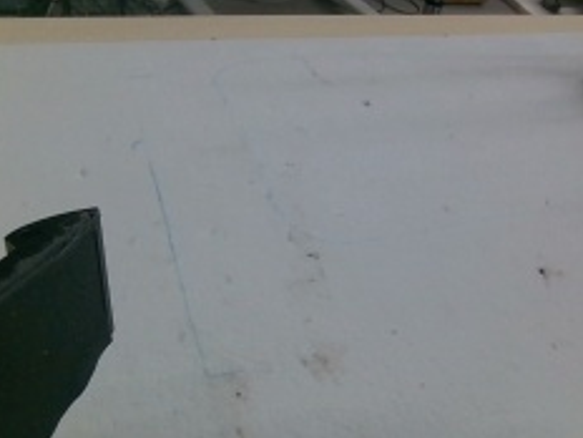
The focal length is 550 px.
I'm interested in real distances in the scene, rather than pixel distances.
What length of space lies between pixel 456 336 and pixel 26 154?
8.84 inches

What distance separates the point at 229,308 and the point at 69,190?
0.103m

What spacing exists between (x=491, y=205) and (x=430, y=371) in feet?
0.391

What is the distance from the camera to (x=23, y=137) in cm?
28.8

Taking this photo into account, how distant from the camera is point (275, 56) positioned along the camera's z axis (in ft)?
1.266

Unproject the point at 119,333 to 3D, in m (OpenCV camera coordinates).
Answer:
(-0.066, 0.044, 0.213)

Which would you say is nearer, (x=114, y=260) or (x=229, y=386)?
(x=229, y=386)

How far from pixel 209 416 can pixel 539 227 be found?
19.9 cm

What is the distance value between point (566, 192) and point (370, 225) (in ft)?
0.431

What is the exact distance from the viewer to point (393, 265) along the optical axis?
0.256 m

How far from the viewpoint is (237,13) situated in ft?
6.114

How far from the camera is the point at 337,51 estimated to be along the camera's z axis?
1.331 ft

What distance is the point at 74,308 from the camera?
0.253 ft

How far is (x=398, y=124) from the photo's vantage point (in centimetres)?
34.4

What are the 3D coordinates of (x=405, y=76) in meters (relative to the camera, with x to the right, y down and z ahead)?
(0.084, -0.104, 0.392)

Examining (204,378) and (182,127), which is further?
(182,127)

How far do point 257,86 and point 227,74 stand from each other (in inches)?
0.93

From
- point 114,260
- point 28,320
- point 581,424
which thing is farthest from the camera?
point 114,260

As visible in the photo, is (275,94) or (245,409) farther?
(275,94)

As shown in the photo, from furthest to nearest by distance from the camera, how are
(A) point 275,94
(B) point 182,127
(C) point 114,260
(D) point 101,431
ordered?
(A) point 275,94 > (B) point 182,127 > (C) point 114,260 > (D) point 101,431

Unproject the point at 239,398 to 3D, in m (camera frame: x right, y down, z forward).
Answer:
(-0.018, 0.065, 0.200)

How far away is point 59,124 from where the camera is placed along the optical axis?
0.982ft

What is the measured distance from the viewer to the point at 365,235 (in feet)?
0.879
